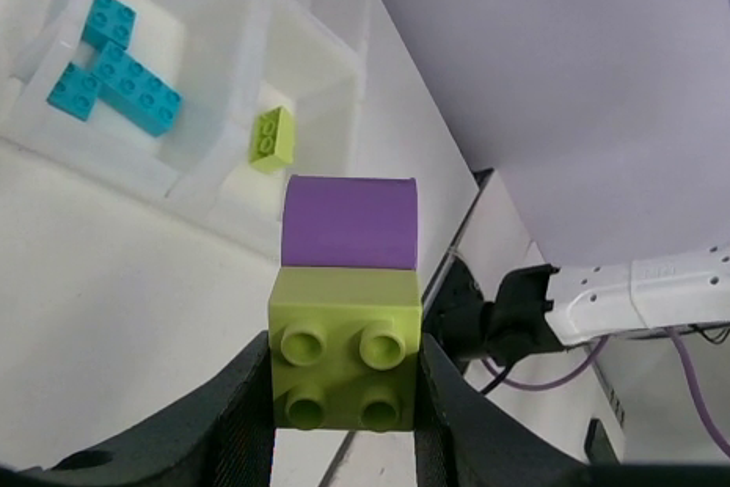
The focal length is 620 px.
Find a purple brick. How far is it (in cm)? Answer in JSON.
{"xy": [352, 222], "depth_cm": 14.2}
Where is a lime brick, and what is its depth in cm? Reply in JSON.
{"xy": [270, 137], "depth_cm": 51.7}
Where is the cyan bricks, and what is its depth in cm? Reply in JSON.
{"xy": [115, 62], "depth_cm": 41.7}
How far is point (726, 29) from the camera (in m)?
0.66
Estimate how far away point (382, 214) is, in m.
0.14
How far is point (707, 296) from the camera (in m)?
0.51
